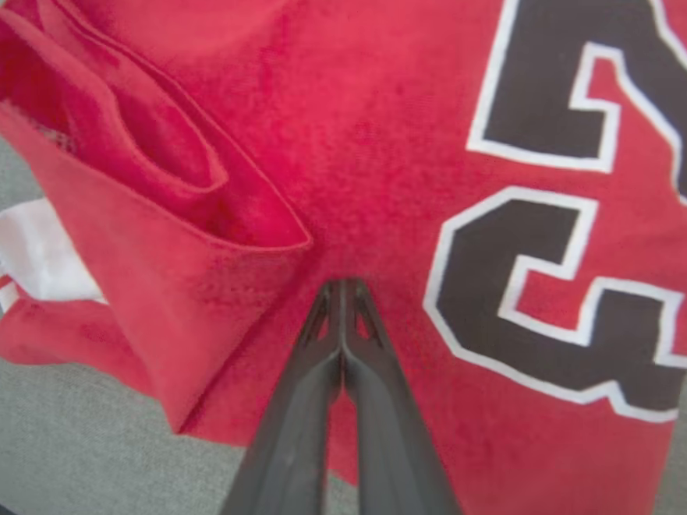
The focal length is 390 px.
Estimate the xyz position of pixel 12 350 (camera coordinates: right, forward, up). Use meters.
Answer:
(-0.123, 0.140, -0.035)

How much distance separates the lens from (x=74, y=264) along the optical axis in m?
0.124

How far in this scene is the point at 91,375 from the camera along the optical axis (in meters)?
0.142

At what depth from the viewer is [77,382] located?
143 mm

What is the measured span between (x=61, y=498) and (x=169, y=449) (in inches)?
2.25

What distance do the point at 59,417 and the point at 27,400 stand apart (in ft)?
0.057

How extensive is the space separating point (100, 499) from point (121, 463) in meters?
0.020

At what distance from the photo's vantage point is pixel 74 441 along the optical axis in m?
0.141

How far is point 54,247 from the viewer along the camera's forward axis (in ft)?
0.402

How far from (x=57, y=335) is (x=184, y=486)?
0.072 metres

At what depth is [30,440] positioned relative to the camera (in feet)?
0.482

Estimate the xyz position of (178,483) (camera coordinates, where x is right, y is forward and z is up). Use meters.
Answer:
(-0.057, 0.128, -0.078)

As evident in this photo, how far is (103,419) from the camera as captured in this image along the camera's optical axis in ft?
0.455

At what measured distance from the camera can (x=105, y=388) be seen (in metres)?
0.140

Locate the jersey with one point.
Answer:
(363, 164)
